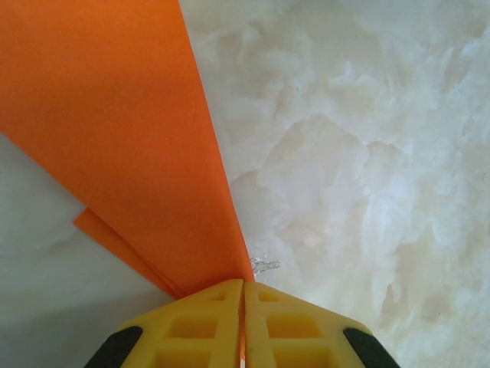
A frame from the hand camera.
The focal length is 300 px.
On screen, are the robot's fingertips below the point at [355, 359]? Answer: No.
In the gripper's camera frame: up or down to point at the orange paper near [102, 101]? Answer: Go up.
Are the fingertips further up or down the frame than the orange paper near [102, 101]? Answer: In the frame, the fingertips appear further down.
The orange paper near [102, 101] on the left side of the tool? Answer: Yes.
